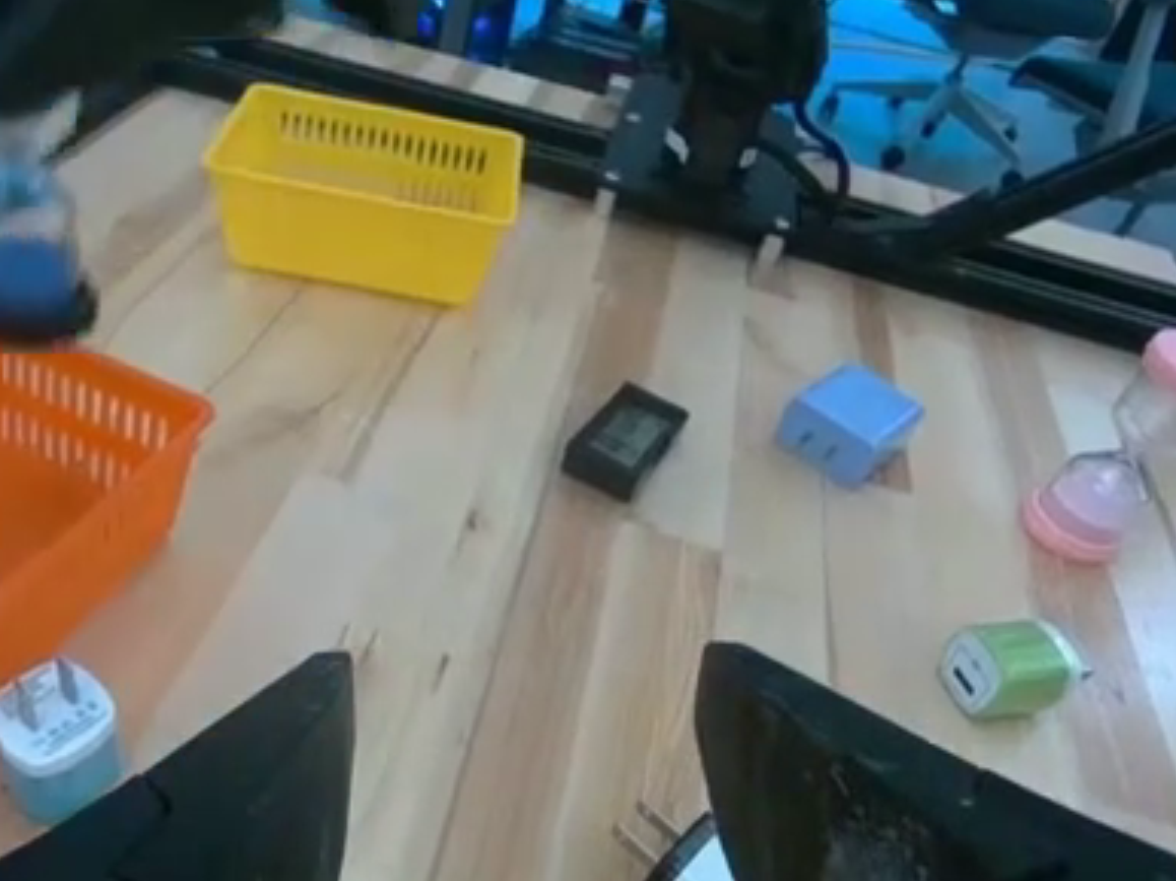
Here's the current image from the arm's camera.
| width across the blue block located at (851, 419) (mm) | 49 |
